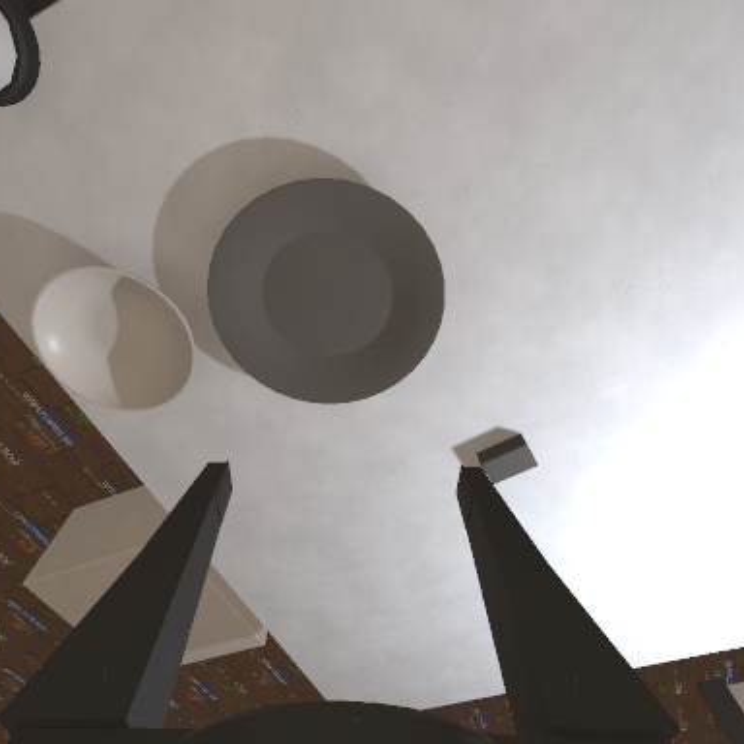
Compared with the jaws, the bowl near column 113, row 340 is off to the left.
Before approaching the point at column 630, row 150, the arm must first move 241 millimetres to the right and 82 millimetres up.
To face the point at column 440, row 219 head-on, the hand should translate 84 millimetres to the right and 24 millimetres up.
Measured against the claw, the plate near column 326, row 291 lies left.
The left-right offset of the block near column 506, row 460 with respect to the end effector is 183 millimetres to the right.
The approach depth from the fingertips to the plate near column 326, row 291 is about 309 millimetres.
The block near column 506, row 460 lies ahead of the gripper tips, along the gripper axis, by 288 millimetres.
